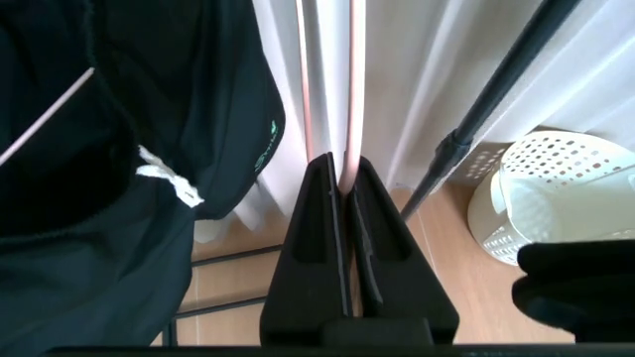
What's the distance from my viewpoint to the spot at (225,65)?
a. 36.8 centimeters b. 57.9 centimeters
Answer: a.
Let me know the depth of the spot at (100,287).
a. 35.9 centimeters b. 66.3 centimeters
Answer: a.
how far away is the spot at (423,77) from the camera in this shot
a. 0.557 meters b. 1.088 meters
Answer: a.
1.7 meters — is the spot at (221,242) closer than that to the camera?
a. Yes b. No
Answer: a.
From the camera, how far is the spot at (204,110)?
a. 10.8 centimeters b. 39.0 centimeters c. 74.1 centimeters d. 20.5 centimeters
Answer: b.
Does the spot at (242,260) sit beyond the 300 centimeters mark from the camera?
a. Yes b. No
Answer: b.
